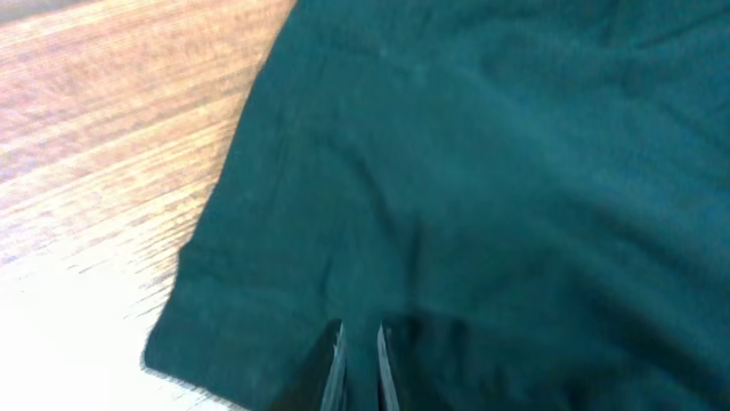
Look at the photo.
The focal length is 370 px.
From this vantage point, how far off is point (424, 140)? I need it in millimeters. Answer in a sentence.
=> Point (424, 140) sits 180 millimetres from the camera.
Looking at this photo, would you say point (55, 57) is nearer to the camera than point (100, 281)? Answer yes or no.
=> No
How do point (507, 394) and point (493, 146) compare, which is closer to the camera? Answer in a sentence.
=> Comparing how far point (507, 394) and point (493, 146) are from the camera, the nearer is point (507, 394).
